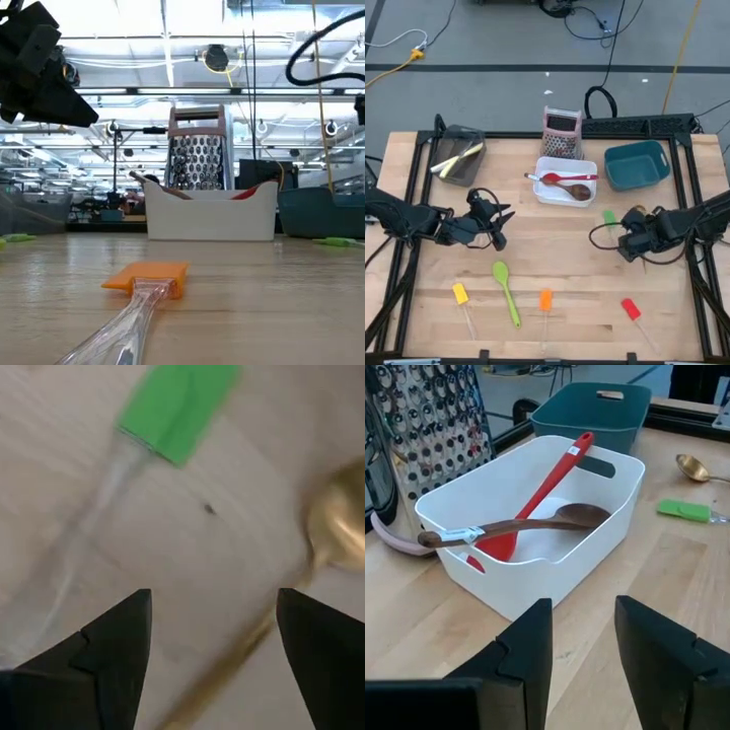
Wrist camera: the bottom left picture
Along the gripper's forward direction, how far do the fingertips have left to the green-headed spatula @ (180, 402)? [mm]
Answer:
Approximately 63 mm.
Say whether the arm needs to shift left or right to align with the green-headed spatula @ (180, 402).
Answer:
Left, no doubt.
